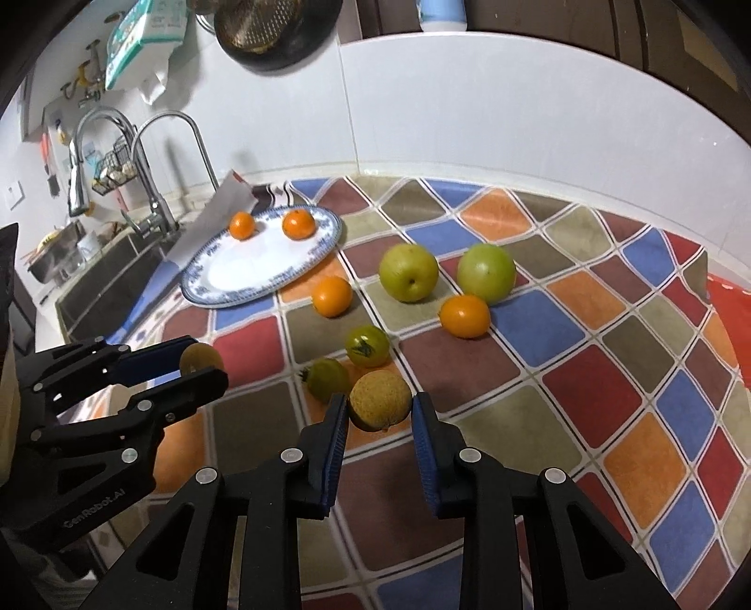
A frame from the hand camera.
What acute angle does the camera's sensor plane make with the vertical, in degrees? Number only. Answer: 43
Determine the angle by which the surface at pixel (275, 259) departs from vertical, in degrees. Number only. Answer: 86
